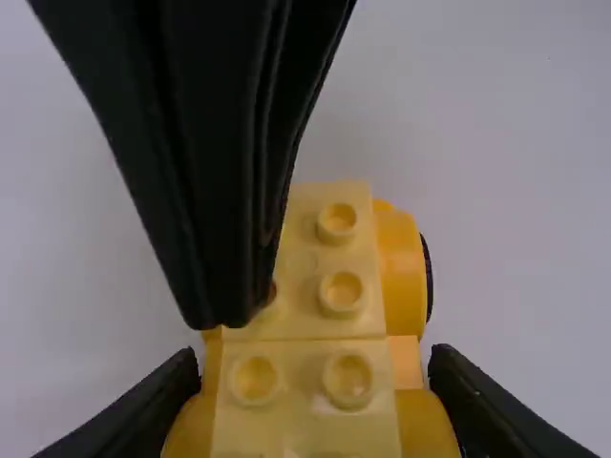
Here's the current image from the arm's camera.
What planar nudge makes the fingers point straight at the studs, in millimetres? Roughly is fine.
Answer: Slide 5mm right and 31mm up.
